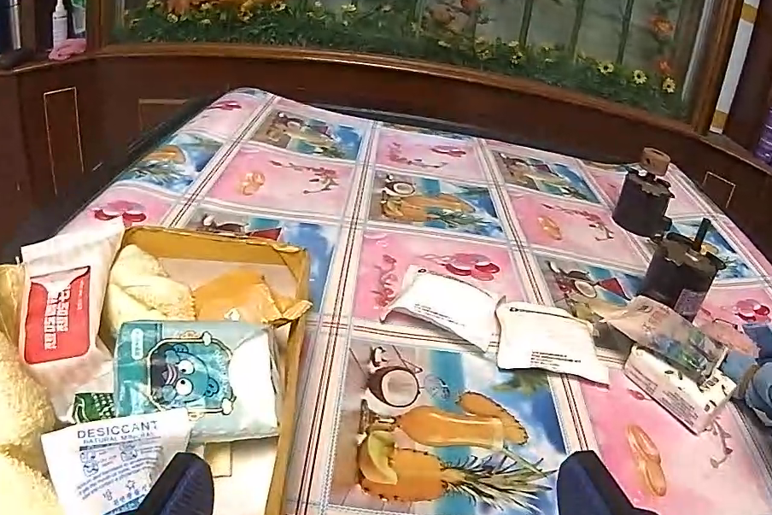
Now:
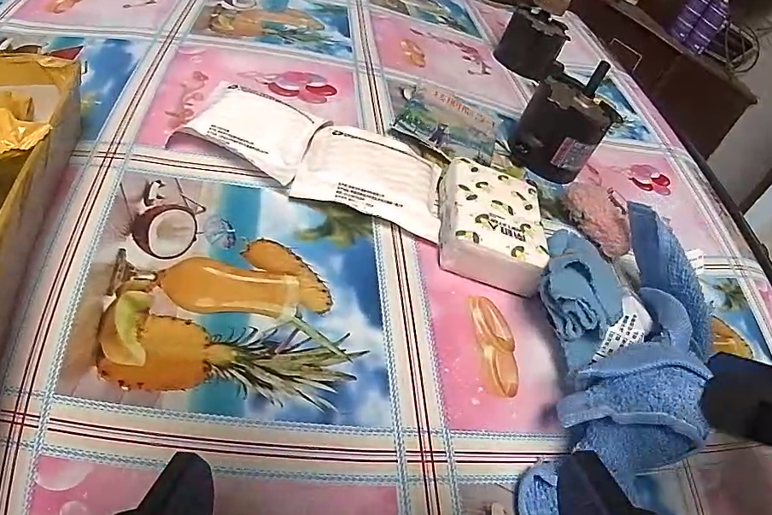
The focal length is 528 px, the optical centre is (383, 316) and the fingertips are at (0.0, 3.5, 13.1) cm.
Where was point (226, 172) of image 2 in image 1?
[432, 340]
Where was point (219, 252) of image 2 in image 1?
[439, 402]
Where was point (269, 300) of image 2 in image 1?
[483, 436]
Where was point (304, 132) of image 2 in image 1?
[488, 307]
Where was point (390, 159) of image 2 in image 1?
[560, 325]
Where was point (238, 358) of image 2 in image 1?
[466, 477]
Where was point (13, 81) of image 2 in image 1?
[243, 258]
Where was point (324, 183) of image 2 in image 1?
[518, 350]
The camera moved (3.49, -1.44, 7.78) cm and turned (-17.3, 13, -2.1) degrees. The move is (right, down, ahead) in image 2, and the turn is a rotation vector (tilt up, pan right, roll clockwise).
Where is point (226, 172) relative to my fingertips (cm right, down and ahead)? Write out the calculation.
Match in image 1: (432, 340)
Lens distortion: too large to triangulate
Depth ≈ 25.3 cm
Right of the camera ≈ -8.0 cm
Down from the camera ≈ -7.3 cm
Offset = (right, down, depth) - fingertips = (-8.0, -7.3, 25.3) - (0.0, 3.5, 13.1) = (-8.0, -10.8, 12.2) cm
Would closing now pinch that exact spot? no
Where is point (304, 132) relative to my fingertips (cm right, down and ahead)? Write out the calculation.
Match in image 1: (488, 307)
Lens distortion: too large to triangulate
Depth ≈ 27.3 cm
Right of the camera ≈ -4.3 cm
Down from the camera ≈ -10.0 cm
Offset = (right, down, depth) - fingertips = (-4.3, -10.0, 27.3) - (0.0, 3.5, 13.1) = (-4.3, -13.5, 14.2) cm
Would closing now pinch that exact spot? no
